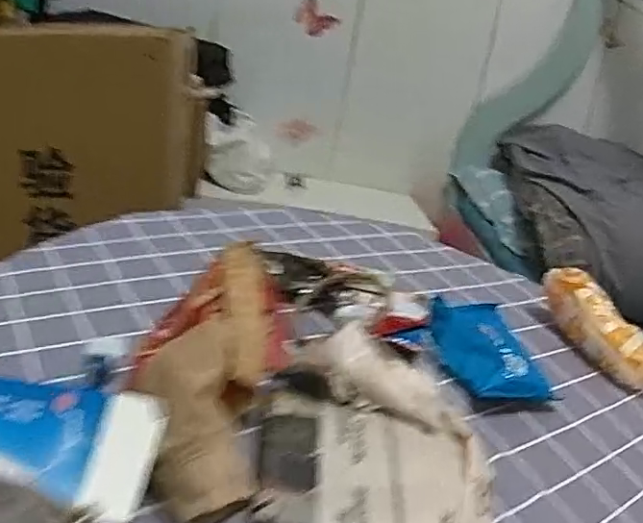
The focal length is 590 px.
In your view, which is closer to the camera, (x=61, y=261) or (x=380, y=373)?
(x=380, y=373)

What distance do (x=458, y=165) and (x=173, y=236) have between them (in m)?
1.492

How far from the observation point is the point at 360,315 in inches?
14.87

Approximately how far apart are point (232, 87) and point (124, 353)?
149.2cm

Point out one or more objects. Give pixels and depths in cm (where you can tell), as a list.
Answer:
- blue-and-white tissue pack (20, 452): 22.3 cm
- brown paper bag (203, 423): 22.6 cm
- cardboard box (68, 135): 100.2 cm
- orange snack bag (605, 327): 43.3 cm
- blue snack bag (491, 351): 36.9 cm
- red wrapper (199, 313)

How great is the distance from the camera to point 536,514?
278 mm

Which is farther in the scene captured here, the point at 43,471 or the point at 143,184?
the point at 143,184

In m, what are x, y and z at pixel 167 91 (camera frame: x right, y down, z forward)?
(-0.257, -0.310, 1.004)

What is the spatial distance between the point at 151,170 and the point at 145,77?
7.05 inches

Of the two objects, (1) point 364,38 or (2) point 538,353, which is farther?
(1) point 364,38

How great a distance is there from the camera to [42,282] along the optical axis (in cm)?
38.3

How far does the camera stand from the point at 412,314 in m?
0.406

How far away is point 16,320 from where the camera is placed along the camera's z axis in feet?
1.098

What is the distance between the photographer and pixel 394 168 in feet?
6.081

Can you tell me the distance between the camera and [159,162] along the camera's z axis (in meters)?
1.060

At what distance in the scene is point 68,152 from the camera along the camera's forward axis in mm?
1017

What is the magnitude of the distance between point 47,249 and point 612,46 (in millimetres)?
1885

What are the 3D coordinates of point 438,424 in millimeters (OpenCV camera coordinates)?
(64, 83, 302)
